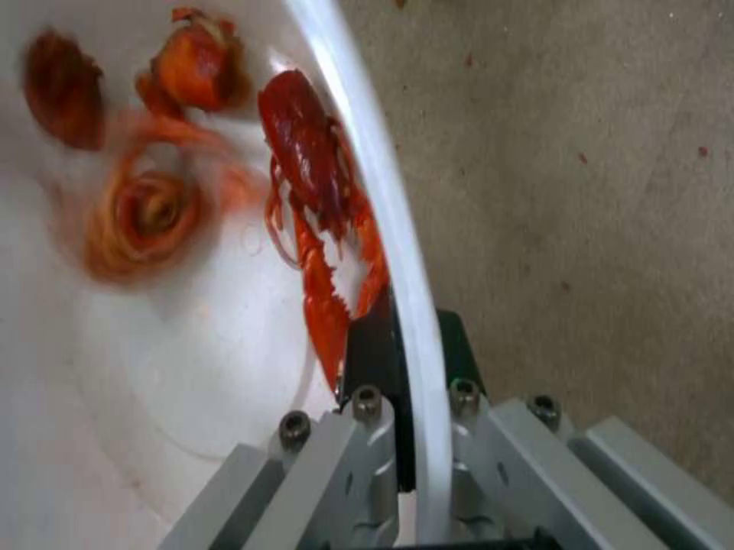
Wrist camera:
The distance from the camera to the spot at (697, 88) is 22 inches.
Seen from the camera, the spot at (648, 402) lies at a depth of 25 inches.
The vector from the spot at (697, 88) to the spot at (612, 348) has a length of 13 inches.
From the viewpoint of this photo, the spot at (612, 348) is 25 inches away.
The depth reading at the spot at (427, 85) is 26 inches.
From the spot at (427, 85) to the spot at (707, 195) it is 18 inches.
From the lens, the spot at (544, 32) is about 24 inches away.
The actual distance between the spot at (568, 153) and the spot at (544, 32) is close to 6 inches.
